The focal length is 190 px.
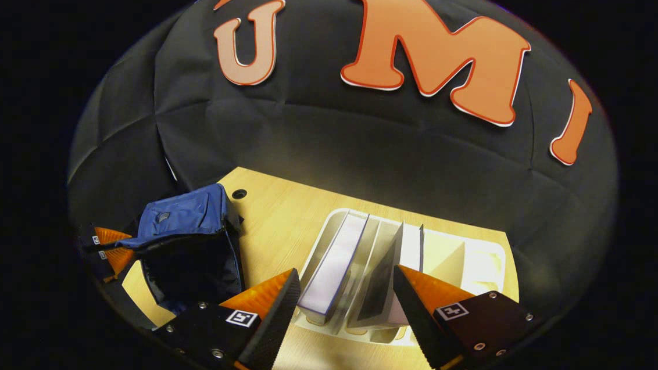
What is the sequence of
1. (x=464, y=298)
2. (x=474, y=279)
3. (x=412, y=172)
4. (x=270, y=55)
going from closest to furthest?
(x=464, y=298) < (x=474, y=279) < (x=270, y=55) < (x=412, y=172)

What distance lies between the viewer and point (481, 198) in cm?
39.3

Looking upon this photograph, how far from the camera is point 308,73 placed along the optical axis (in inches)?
12.69

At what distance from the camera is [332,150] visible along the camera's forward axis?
0.47 m

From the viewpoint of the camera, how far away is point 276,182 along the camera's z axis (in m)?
0.64

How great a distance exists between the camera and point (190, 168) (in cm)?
63.9

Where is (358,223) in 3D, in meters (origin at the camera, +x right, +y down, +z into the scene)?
(0.036, 0.053, 0.222)

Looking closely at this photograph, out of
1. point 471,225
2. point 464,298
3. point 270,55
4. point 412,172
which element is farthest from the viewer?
point 471,225

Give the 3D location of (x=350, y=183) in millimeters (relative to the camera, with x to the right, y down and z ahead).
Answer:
(63, -6, 546)

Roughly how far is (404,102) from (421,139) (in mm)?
97

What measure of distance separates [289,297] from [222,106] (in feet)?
1.99

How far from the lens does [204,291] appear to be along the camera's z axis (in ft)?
0.87

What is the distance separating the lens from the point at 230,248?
0.35 m

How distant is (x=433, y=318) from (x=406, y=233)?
0.534 feet

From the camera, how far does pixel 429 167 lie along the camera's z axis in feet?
1.30

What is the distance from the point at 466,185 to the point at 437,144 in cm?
15.9

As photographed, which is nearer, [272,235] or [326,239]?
[326,239]

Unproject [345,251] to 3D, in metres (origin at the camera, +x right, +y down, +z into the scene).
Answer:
(0.017, 0.079, 0.185)

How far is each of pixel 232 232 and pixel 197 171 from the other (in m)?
0.48

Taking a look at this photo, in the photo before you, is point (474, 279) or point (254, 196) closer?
point (474, 279)

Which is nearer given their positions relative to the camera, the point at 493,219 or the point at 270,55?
the point at 270,55

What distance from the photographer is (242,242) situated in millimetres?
432

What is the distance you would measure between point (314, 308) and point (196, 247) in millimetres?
307
